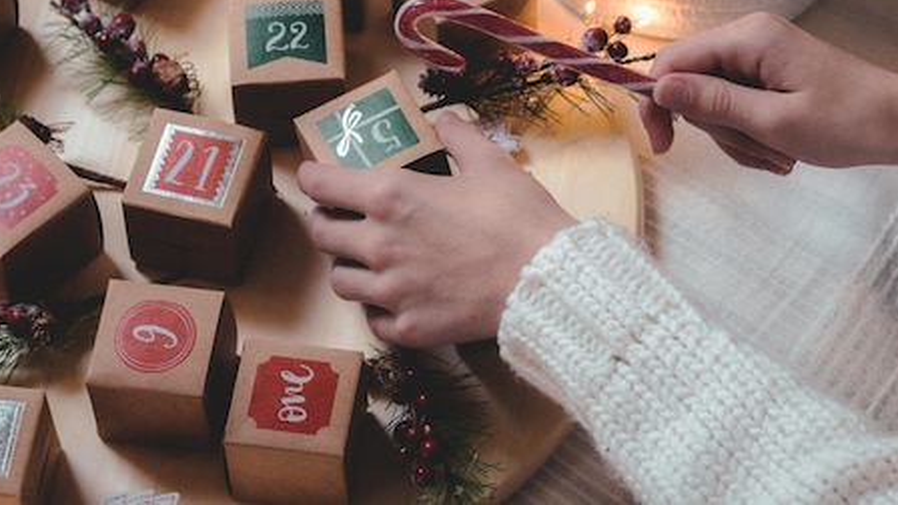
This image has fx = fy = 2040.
Input: How wide do my fingers need to spread to hold the kraft paper gift box @ (197, 197)?
a. 13.8 centimetres
b. 7.0 centimetres
Output: b
Input: Camera distance of the candy cane @ (504, 35)?
a. 74.1 centimetres
b. 52.9 centimetres
c. 103.8 centimetres
Output: c
Input: How long is the candy cane @ (504, 35) from one end to the other?
a. 22.0 centimetres
b. 13.5 centimetres
Output: b
